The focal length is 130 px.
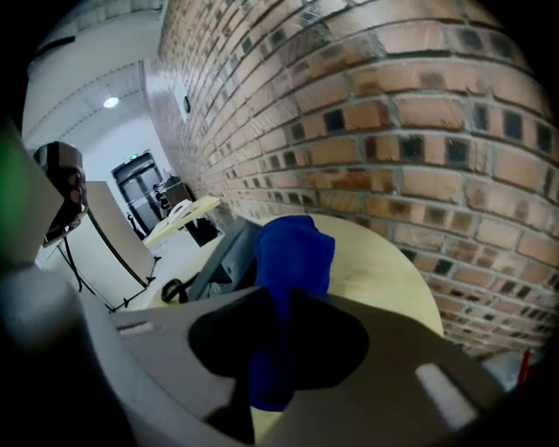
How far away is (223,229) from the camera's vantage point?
5.920 ft

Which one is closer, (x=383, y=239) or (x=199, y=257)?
(x=383, y=239)

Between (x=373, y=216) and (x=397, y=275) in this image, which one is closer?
(x=397, y=275)

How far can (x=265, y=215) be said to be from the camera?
0.647 metres

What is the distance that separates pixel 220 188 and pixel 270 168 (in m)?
0.650

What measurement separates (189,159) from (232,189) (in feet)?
3.308

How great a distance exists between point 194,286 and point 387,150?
1.458 ft

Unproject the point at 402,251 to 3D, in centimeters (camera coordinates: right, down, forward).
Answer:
(29.6, 6.8, 25.0)

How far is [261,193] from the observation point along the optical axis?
1.842 ft

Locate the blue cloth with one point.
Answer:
[292,254]

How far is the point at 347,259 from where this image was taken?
221 mm

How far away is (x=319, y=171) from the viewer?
1.025 feet

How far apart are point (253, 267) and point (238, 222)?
4.37 inches

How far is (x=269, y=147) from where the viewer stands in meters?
0.378

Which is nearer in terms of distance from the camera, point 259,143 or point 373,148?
point 373,148

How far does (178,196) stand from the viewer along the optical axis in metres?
2.172

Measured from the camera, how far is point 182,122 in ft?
2.590

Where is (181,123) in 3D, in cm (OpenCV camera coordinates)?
(-87.3, -87.7, 82.8)
